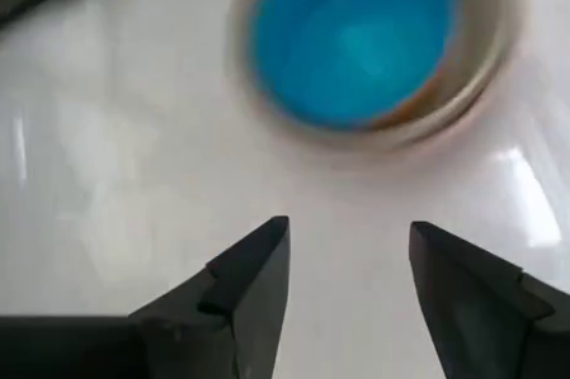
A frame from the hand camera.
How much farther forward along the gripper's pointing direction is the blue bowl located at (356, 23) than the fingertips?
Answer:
8.5 in more.
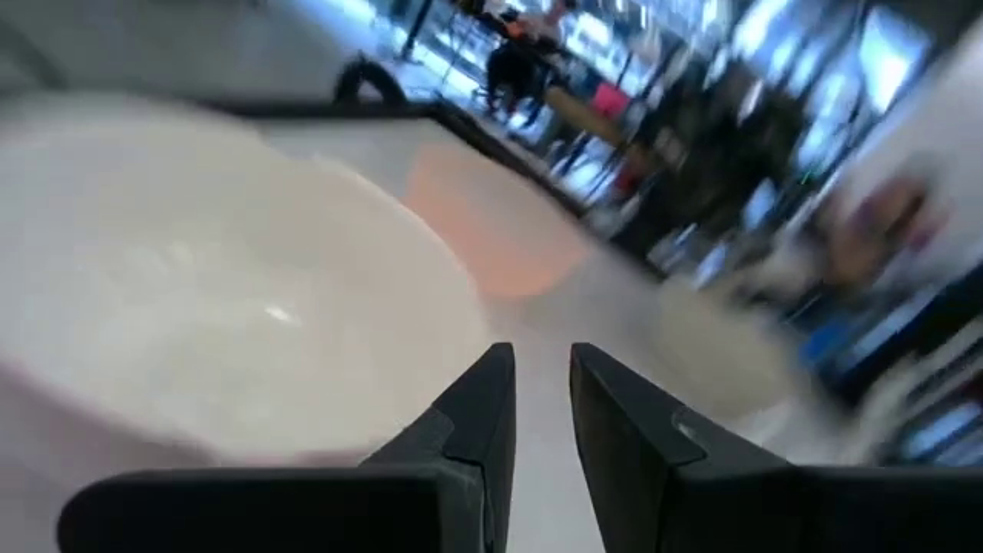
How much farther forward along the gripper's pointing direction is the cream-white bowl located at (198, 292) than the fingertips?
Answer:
4.2 in more.
